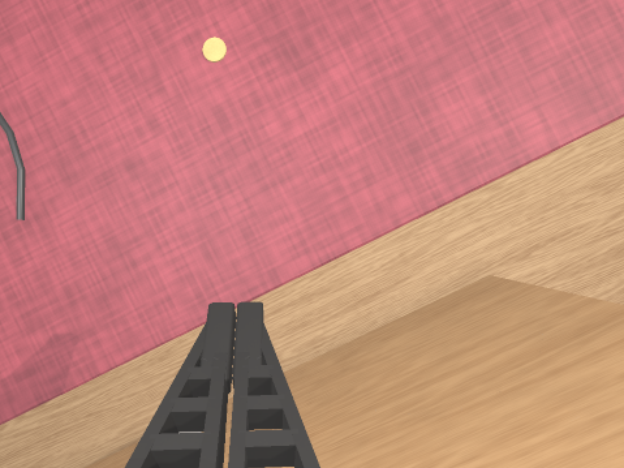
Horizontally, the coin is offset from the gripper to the left.
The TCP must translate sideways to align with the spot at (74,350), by 15.4 cm left.
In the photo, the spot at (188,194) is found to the left of the gripper.
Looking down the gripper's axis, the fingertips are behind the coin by 25.3 cm.
